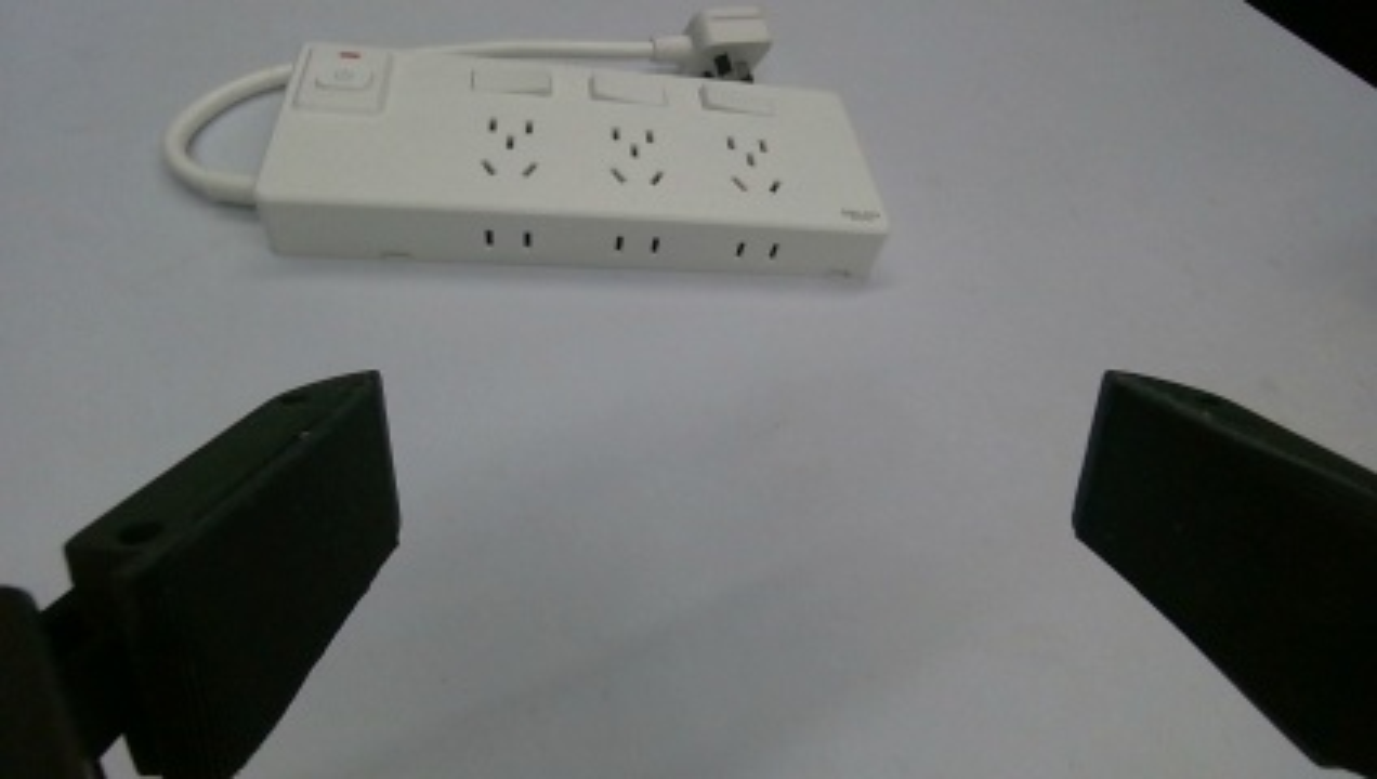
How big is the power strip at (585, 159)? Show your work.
Actual size ≈ 20.7 cm
Edges: (272, 147), (866, 170)
Size in pixels = √((866 − 272)² + (170 − 147)²) = 594 px
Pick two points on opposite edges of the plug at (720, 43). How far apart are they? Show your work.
Actual size ≈ 5.1 cm
Edges: (654, 43), (771, 43)
Size in pixels = 771 − 654 = 117 px
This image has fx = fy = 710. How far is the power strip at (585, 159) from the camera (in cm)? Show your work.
Depth = focal length × actual size ÷ size in pixels = 710 × 20.7 ÷ 594 = 24.7 cm
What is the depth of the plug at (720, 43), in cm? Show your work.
Depth = focal length × actual size ÷ size in pixels = 710 × 5.1 ÷ 117 = 30.9 cm
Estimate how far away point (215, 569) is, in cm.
6.0
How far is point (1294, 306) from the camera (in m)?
0.316
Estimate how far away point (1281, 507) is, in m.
0.068
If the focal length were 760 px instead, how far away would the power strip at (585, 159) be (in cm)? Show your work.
Depth = focal length × actual size ÷ size in pixels = 760 × 20.7 ÷ 594 = 26.5 cm
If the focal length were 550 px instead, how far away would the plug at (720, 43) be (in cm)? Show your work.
Depth = focal length × actual size ÷ size in pixels = 550 × 5.1 ÷ 117 = 24.0 cm
